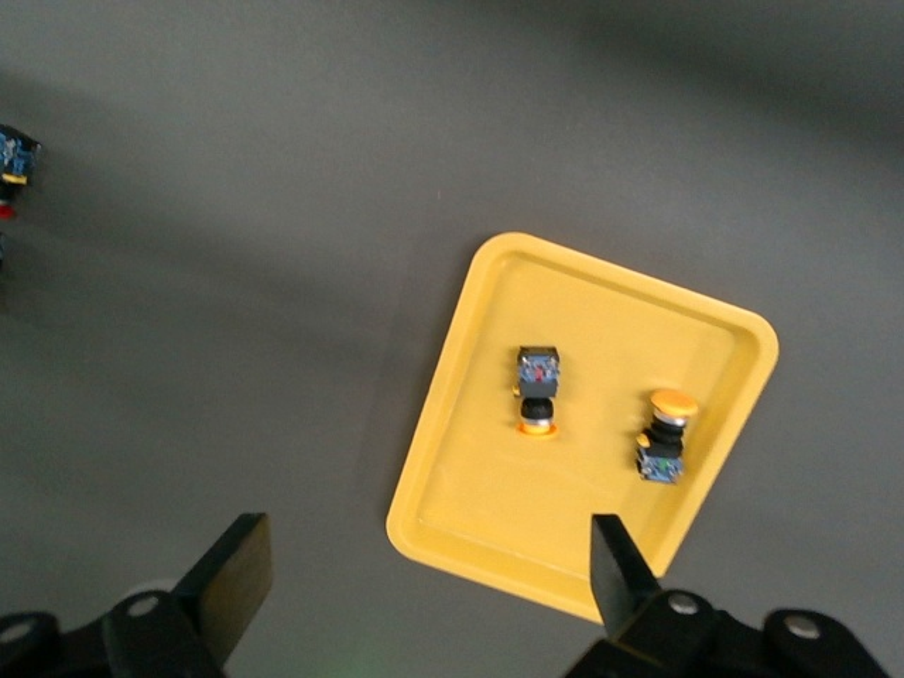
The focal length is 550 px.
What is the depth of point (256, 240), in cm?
50.1
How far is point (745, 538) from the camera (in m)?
0.529
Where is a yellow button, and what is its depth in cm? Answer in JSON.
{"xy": [670, 401], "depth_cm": 47.1}
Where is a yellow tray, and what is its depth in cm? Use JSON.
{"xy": [495, 504], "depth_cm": 54.8}
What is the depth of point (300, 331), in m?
0.521
